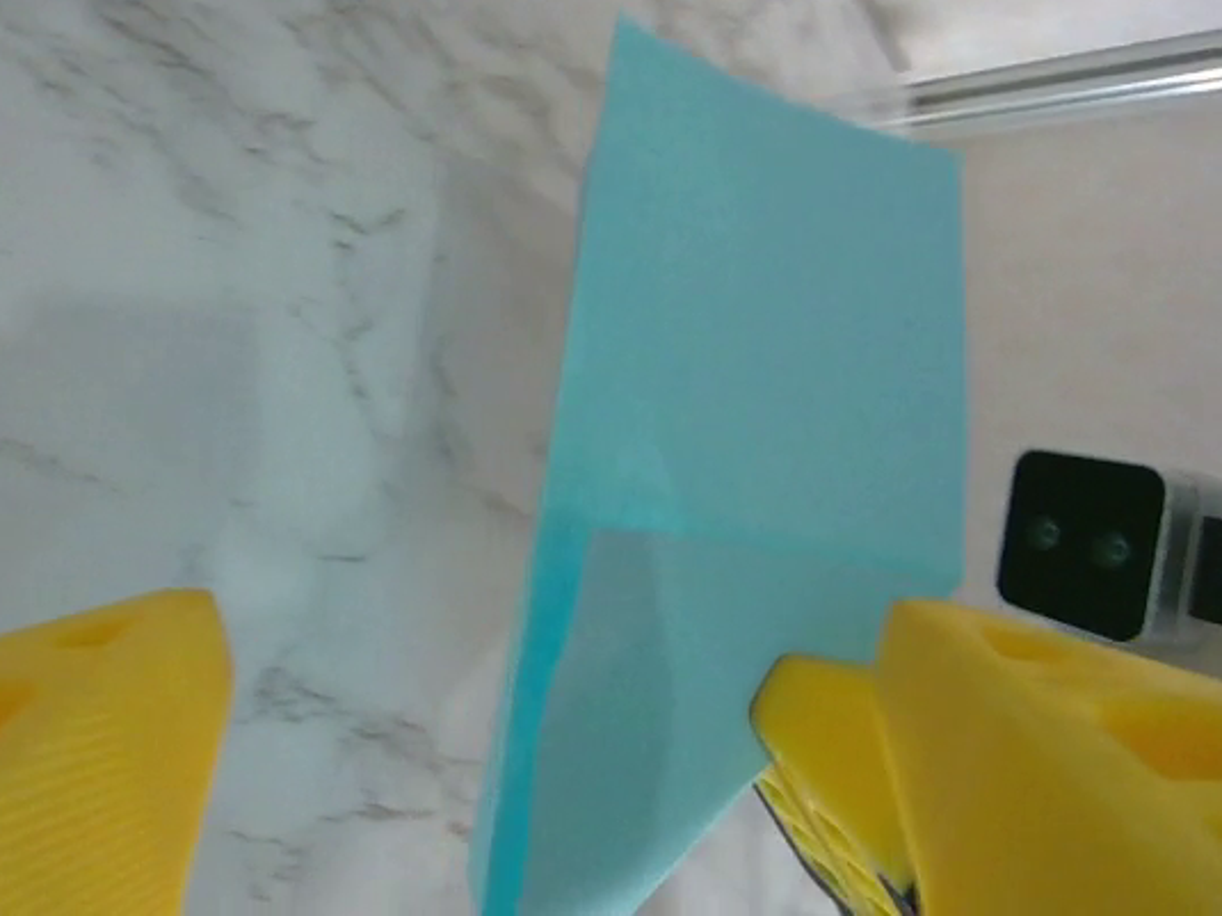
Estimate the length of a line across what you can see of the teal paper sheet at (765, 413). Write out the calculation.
Actual size ≈ 15.2 cm
Edge pixels: (694, 840), (816, 113)
Size in pixels = √((816 − 694)² + (840 − 113)²) = 737 px
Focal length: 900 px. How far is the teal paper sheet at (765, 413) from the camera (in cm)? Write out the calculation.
Depth = focal length × actual size / size in pixels = 900 × 15.2 / 737 = 18.6 cm
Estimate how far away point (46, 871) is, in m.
0.063
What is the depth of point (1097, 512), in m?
0.210
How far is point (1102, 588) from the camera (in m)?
0.206
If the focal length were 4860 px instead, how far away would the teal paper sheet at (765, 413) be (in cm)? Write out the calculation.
Depth = focal length × actual size / size in pixels = 4860 × 15.2 / 737 = 100.2 cm
